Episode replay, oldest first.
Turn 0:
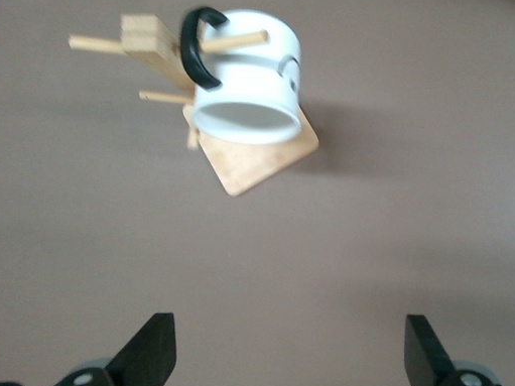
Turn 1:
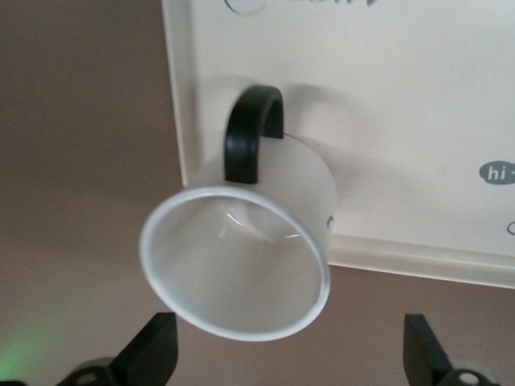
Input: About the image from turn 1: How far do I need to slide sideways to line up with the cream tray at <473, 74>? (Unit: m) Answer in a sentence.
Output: The TCP must translate sideways to align with the cream tray at <473, 74>, by 0.096 m to the right.
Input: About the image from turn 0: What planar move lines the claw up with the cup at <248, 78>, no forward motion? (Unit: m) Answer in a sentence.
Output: The sideways and vertical offset from the gripper's axis to the cup at <248, 78> is 0.042 m to the left and 0.135 m up.
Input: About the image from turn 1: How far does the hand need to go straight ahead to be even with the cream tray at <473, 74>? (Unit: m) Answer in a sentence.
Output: Along the gripper's pointing direction, the cream tray at <473, 74> lies ahead of the fingertips by 0.057 m.
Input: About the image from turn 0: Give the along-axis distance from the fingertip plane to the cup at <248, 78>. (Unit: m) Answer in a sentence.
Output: Moving straight along its axis, the tool tip reaches the level of the cup at <248, 78> after 0.153 m.
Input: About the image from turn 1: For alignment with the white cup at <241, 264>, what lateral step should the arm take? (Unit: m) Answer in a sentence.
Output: Laterally, the white cup at <241, 264> lies away from the gripper tips by 0.035 m to the left.
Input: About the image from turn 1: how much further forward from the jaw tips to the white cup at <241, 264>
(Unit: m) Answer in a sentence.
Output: Ignoring sideways offset, the white cup at <241, 264> is ahead of the fingertips along the gripper's pointing direction by 0.079 m.
